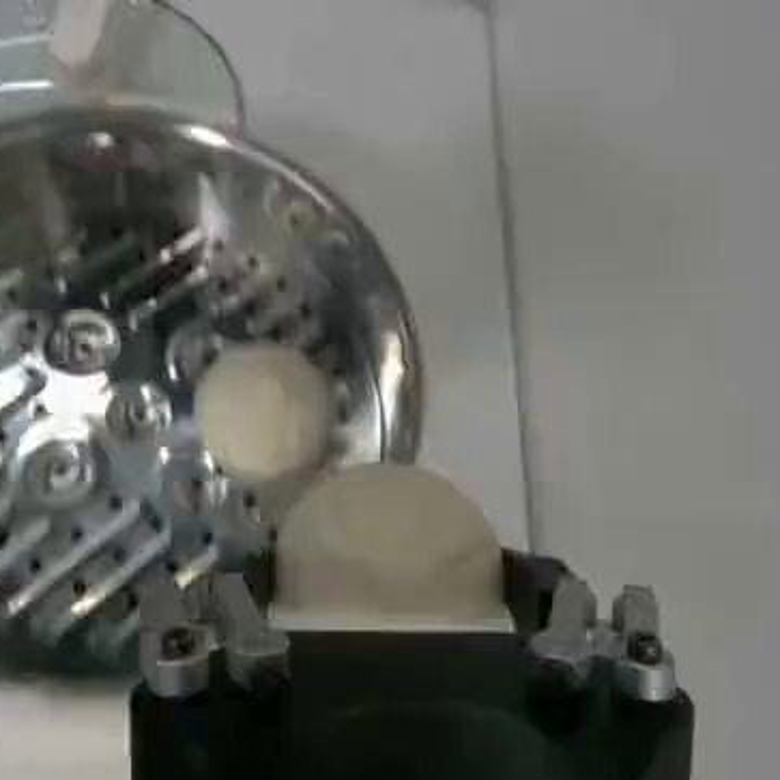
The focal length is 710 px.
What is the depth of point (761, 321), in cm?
71.1
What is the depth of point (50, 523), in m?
0.374
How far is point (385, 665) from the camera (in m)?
0.136
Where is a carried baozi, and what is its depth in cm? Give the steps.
Pixel: (385, 542)
Endpoints: (278, 536), (499, 547)
Size in the image = sqrt((499 - 278)^2 + (547 - 536)^2) = 221 px
Actual size: about 6.1 cm
Distance from the camera = focal length * actual size / size in the image = 710 * 6.1 / 221 = 19.6 cm
